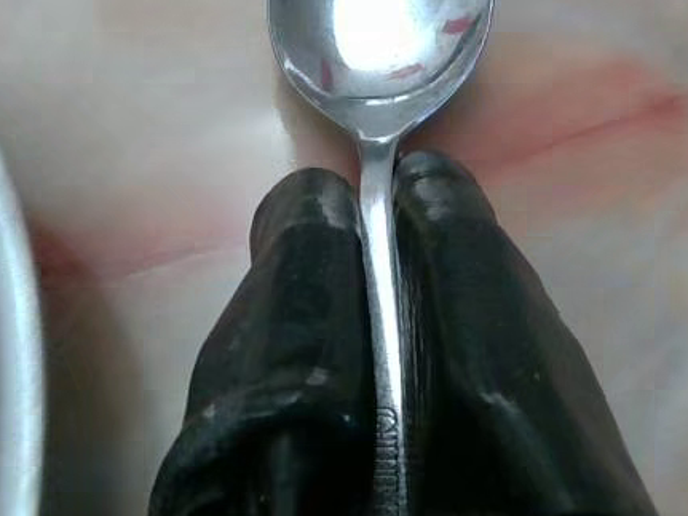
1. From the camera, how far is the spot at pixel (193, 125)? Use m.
Along the camera's viewing axis, the spot at pixel (193, 125) is 0.118 meters out.
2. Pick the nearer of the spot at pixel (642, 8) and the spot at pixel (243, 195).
Between the spot at pixel (642, 8) and the spot at pixel (243, 195), the one closer to the camera is the spot at pixel (243, 195).
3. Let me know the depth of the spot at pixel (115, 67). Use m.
The distance between the camera and the spot at pixel (115, 67) comes out to 0.125 meters.
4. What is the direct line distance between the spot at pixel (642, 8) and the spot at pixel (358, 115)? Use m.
Going straight from the spot at pixel (642, 8) to the spot at pixel (358, 115) covers 0.068 meters.
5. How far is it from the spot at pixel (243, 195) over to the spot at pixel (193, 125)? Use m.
The distance of the spot at pixel (243, 195) from the spot at pixel (193, 125) is about 0.018 meters.
